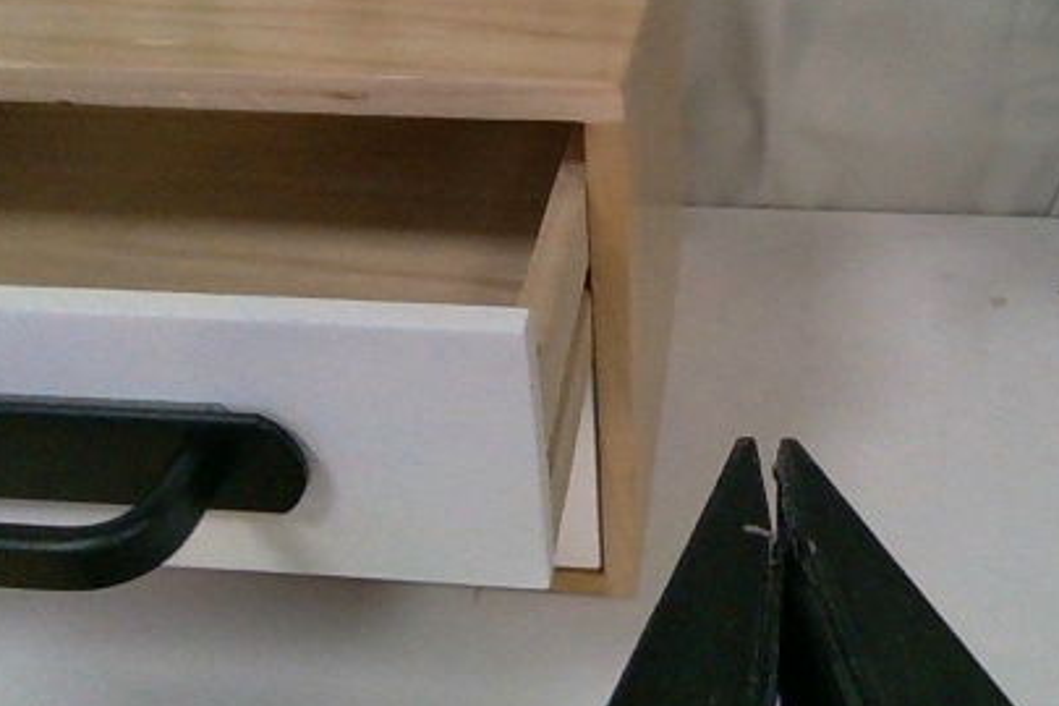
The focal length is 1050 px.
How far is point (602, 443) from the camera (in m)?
0.347
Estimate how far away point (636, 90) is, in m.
0.315
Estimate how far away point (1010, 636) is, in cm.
38.3
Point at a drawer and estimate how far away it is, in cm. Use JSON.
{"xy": [367, 281], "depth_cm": 34.9}
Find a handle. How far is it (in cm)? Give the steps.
Position in the image: (168, 461)
Edge pixels: (55, 589), (64, 401)
Size in pixels = sqrt((64 - 55)^2 + (589 - 401)^2) = 188 px
Physical size: about 4.0 cm
Depth = focal length * physical size / size in pixels = 1050 * 4.0 / 188 = 22.3 cm
